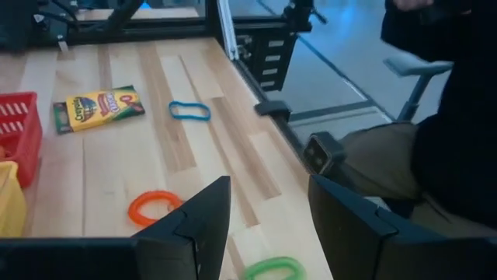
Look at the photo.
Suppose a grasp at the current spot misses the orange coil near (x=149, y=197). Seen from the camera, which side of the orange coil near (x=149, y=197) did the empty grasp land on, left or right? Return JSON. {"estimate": "right"}
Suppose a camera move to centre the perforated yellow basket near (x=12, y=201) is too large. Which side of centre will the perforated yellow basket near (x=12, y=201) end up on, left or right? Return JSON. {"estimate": "right"}
